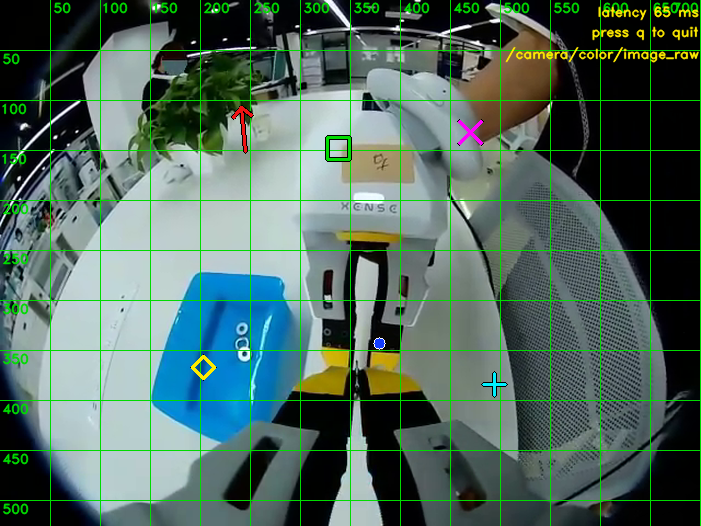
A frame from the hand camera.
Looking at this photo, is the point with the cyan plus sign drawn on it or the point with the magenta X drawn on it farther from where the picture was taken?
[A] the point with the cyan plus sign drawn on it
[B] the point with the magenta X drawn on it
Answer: [A]
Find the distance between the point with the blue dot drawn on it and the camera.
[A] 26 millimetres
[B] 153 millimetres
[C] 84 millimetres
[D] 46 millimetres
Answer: [B]
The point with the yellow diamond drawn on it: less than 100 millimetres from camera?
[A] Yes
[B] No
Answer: [B]
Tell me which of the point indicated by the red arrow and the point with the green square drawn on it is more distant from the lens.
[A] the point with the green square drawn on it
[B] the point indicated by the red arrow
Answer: [B]
